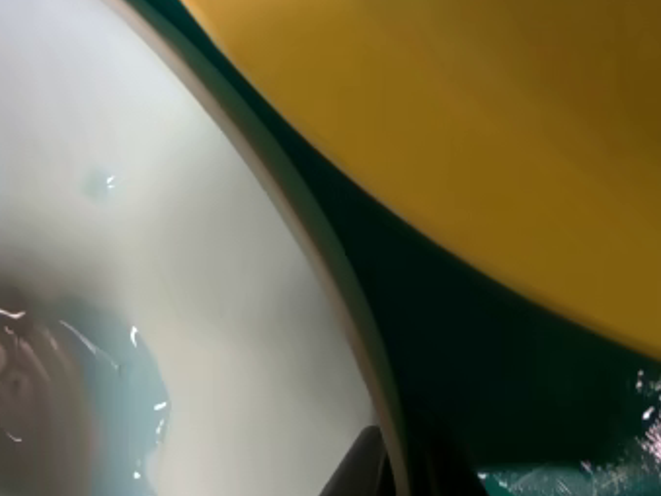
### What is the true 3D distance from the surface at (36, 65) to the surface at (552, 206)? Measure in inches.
3.2

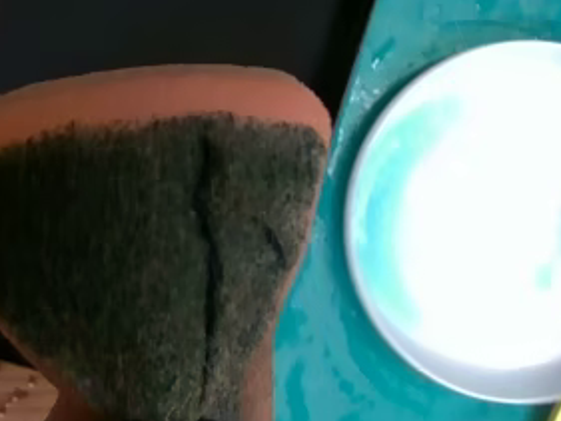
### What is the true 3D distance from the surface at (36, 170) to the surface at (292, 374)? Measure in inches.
11.4

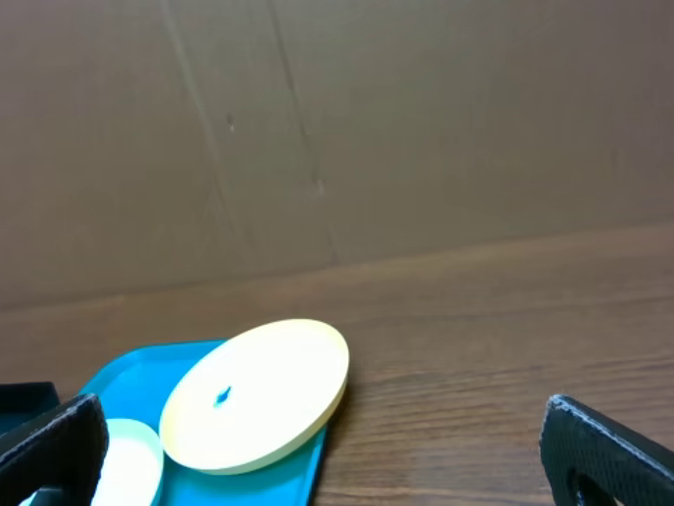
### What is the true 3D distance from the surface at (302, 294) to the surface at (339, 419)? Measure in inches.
9.8

